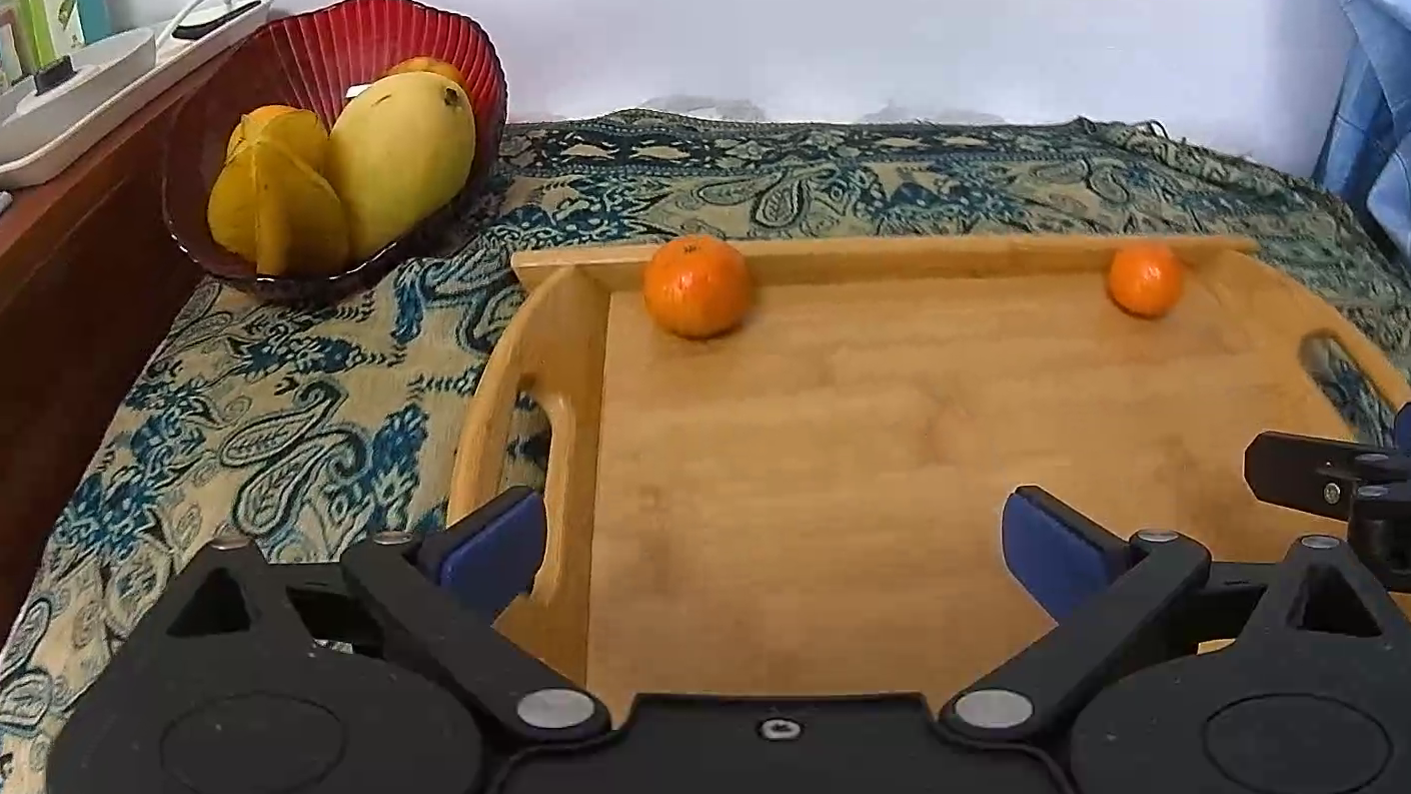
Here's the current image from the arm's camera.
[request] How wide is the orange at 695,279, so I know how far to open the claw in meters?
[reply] 0.043
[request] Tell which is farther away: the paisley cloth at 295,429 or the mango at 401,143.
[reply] mango
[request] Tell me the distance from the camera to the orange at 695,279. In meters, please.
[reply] 0.284
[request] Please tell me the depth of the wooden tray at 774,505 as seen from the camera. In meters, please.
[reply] 0.236
